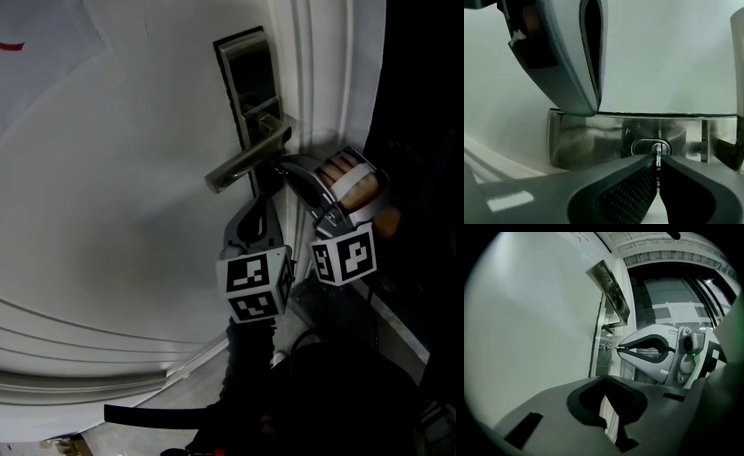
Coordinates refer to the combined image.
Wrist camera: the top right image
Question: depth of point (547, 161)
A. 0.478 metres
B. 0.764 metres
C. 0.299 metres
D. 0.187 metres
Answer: D

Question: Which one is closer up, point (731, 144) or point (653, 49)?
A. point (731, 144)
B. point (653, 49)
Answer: A

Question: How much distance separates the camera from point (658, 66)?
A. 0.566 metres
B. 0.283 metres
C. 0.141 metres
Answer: C

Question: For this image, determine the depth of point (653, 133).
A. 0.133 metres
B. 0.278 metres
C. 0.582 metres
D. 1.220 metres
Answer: A

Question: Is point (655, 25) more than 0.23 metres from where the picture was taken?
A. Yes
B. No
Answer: B

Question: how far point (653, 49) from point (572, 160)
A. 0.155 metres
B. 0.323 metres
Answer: A

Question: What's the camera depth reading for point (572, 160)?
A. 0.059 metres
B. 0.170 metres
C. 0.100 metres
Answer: B

